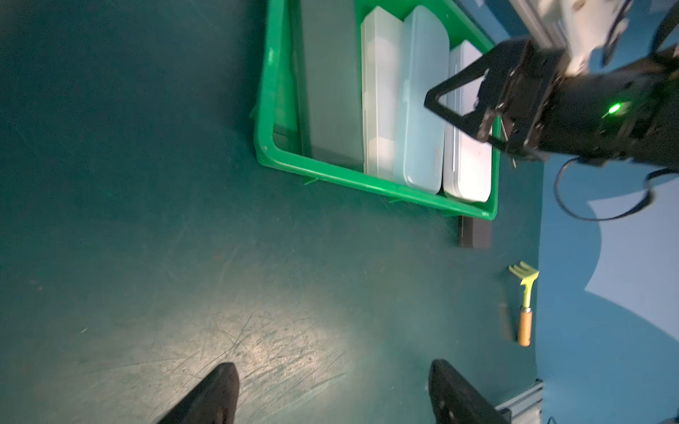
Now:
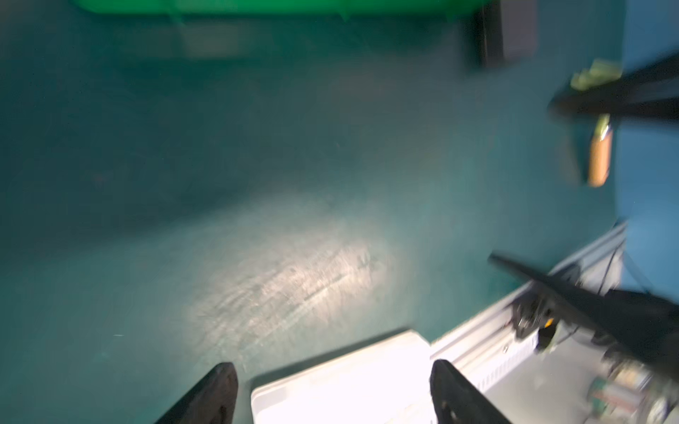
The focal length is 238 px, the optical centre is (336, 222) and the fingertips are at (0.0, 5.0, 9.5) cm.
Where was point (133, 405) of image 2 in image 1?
out of view
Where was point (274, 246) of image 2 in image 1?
[304, 335]
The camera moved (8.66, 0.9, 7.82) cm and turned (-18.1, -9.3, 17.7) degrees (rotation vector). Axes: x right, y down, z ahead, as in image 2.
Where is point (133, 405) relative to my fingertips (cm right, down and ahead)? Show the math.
Same point in image 1: out of view, so can't triangulate
Estimated depth ≈ 17.5 cm
Right of the camera ≈ -15.0 cm
Down from the camera ≈ 12.7 cm
From the fingertips = (right, down, depth) - fingertips = (-15.0, 12.7, 17.5) - (0.0, 5.0, 9.5) = (-15.0, 7.7, 8.0) cm
Between the fingers? no
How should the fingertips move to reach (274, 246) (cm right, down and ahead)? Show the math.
Same point in image 1: (304, 335)
Lens distortion: small
Without the rotation = (304, 335) rotated by (18.1, 9.3, -17.7) degrees = (365, 252)
Disparity in x = 365 - 274 = 91 px
Pixels from centre = 365 - 336 = 29 px
Depth = (focal length · move right - pixels from centre · move ahead) / disparity = (238 · 8.66 - 29 · 7.82) / 91 = (2061.08 - 226.78) / 91 = 1834.3 / 91 = 20.2 cm
Right of the camera = (x - centre x) · depth / focal length = (274 - 336) · 20.2 / 238 = -5.3 cm
Down from the camera = (y - centre y) · depth / focal length = (246 - 222) · 20.2 / 238 = 2.0 cm
From the fingertips = (right, down, depth) - fingertips = (-5.3, 2.0, 20.2) - (0.0, 5.0, 9.5) = (-5.3, -3.0, 10.7) cm
Between the fingers? no
